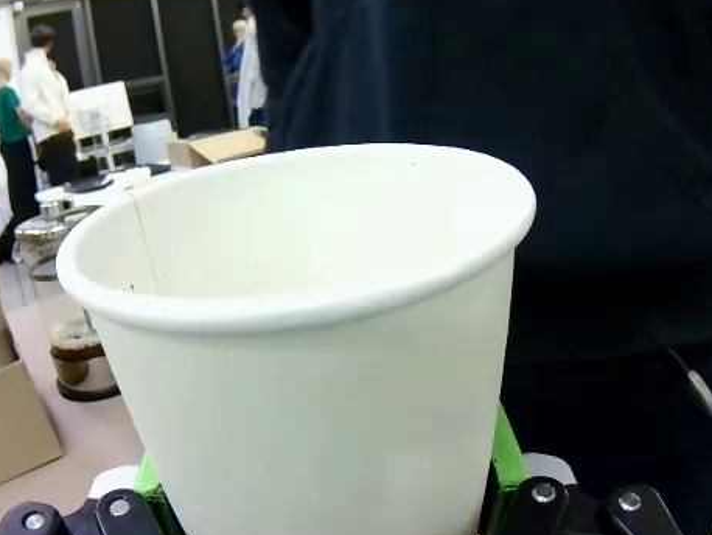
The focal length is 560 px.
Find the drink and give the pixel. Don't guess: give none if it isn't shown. (83, 347)
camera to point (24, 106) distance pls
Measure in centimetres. About 350 centimeters
